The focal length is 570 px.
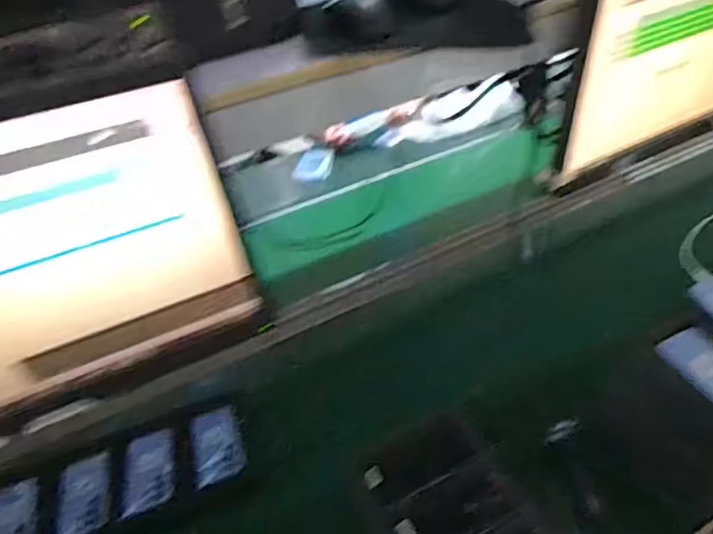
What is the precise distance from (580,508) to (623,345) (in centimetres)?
27.3

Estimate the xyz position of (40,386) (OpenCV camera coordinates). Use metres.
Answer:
(-0.310, 0.122, 0.612)

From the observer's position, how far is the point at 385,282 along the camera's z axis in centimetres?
140.8

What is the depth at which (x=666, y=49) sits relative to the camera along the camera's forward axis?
0.774m

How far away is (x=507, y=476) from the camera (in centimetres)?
85.3

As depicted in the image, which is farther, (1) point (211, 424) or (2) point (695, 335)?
(1) point (211, 424)

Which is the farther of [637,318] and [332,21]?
[637,318]

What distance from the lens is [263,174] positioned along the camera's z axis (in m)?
2.150

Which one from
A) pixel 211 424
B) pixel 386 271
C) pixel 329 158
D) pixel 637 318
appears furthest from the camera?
pixel 329 158

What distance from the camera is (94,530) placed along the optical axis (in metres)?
0.982

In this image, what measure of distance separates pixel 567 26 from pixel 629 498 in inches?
26.28

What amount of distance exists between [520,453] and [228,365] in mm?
673

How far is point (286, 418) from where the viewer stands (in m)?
1.107

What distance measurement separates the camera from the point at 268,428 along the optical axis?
1.096 meters

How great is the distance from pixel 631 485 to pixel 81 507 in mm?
902

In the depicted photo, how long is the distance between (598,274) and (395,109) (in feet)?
3.785

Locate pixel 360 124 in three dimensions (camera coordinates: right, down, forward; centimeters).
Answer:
(2.6, -47.2, 196.0)

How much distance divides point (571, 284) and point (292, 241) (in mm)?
741

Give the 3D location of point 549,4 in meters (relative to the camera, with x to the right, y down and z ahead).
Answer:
(0.219, -0.292, 0.632)

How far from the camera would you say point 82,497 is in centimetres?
101.6

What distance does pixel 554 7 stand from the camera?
2.073ft

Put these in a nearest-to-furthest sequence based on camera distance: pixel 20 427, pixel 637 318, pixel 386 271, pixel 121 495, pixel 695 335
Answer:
pixel 20 427 < pixel 695 335 < pixel 637 318 < pixel 121 495 < pixel 386 271

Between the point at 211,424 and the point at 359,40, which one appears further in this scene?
the point at 211,424
